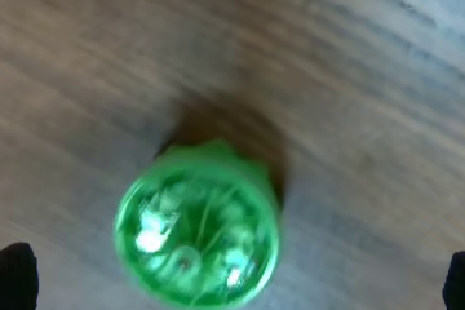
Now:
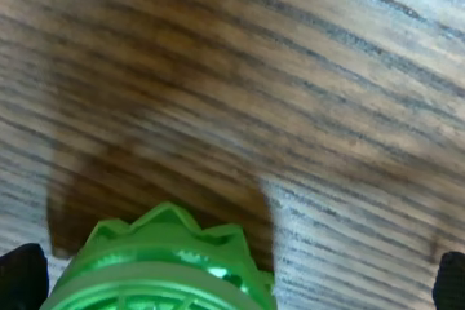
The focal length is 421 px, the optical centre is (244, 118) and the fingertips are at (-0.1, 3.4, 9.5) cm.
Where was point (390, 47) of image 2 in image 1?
[416, 43]
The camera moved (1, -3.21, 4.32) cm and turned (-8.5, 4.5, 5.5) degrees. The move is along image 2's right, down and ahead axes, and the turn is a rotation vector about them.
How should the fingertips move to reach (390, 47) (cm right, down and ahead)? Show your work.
In image 1: (416, 43)
Lens distortion: small
With the camera's turn undone = (416, 43) rotated by (8.5, -4.5, -5.5) degrees = (374, -36)
Parallax in y = -36 - 47 = -83 px
Pixels from centre = -36 - 118 = -154 px
Depth = (focal length * move down - pixels from centre * move ahead) / parallax = (421 * (-3.21) - (-154) * 4.32) / (-83) = (-1351.41 - (-665.28)) / (-83) = -686.13 / (-83) = 8.3 cm
Right of the camera = (x - centre x) * depth / focal length = (390 - 244) * 8.3 / 421 = 2.9 cm
Down from the camera = (y - centre y) * depth / focal length = (47 - 118) * 8.3 / 421 = -1.4 cm
Offset = (right, down, depth) - fingertips = (2.9, -1.4, 8.3) - (-0.1, 3.4, 9.5) = (3.0, -4.8, -1.2) cm
Is that point where the fingertips would close? no
